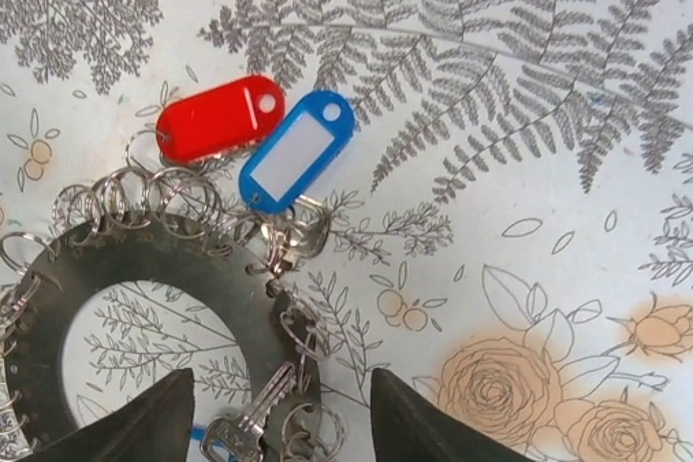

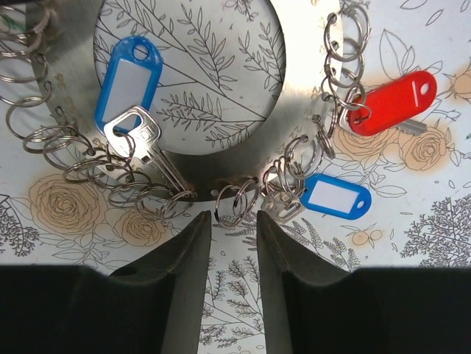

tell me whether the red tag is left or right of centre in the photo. right
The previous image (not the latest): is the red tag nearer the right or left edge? left
